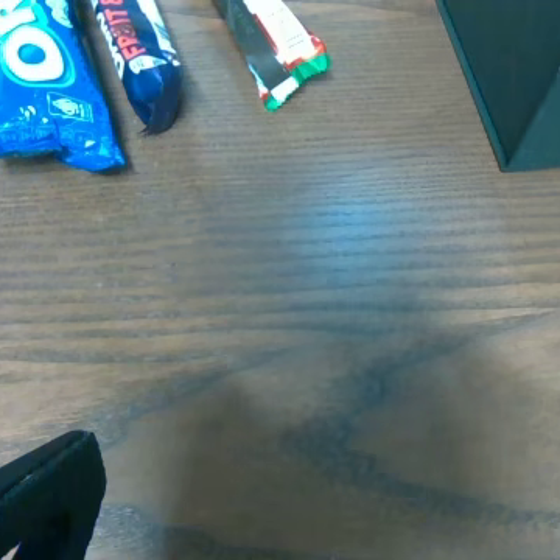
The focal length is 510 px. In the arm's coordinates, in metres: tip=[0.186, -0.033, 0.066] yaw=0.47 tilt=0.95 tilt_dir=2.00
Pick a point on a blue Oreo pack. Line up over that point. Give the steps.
Blue Oreo pack: pixel (35, 103)
Spot straight below the gripper: (311, 497)
Error right in the image ≈ -0.112 m
Error up in the image ≈ 0.137 m
Image right, in the arm's axes = (cos(yaw), sin(yaw)) = (cos(0.47), sin(0.47)) = (0.892, 0.453)
Image up, in the arm's axes = (-sin(yaw), cos(yaw)) = (-0.453, 0.892)
Move = error right × image right + error up × image up = -0.112 × (0.892, 0.453) + 0.137 × (-0.453, 0.892) = (-0.162, 0.071) m
Target = tip + move = (0.186, -0.033) + (-0.162, 0.071) = (0.024, 0.038) m
Distance to move = √((-0.162)² + 0.071²) = 0.177 m
Lined up already (within 0.02 m)? 0.177 ≥ 0.02, so no
